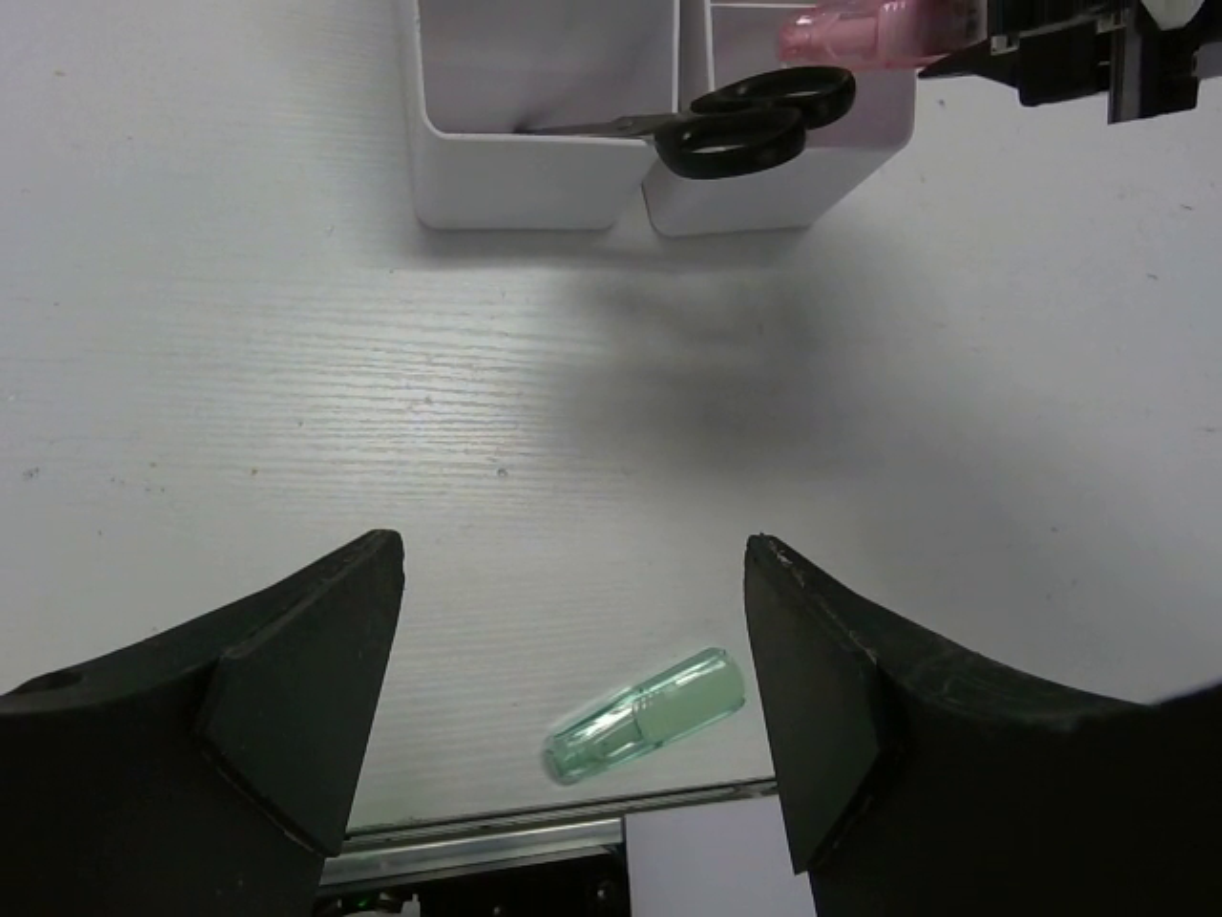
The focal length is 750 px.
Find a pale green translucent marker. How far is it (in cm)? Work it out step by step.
Position in the image: (697, 692)
Edge pixels: (548, 767), (740, 671)
Size in the image = sqrt((740 - 548)^2 + (767 - 671)^2) = 215 px
Real size: about 8.7 cm
Depth = focal length * real size / size in the image = 750 * 8.7 / 215 = 30.3 cm
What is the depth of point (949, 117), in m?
0.414
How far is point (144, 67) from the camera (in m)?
0.304
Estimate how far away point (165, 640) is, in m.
0.090
